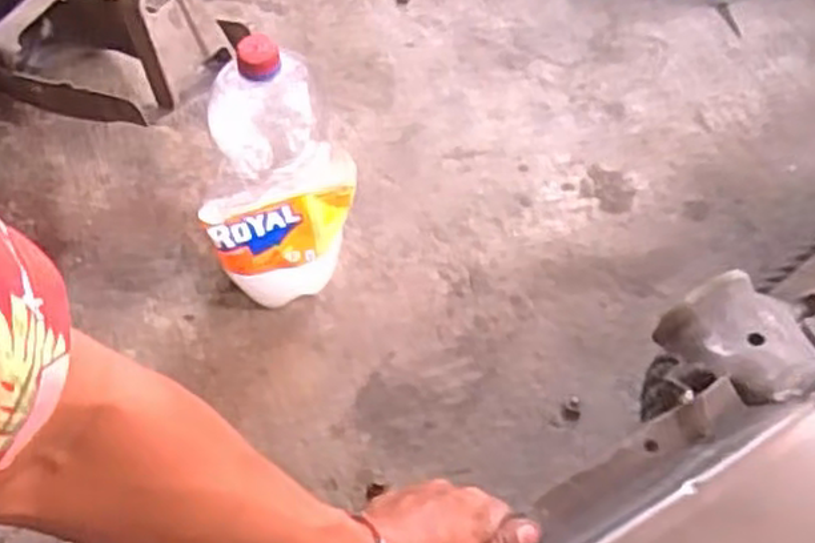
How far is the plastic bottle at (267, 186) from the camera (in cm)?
74.7
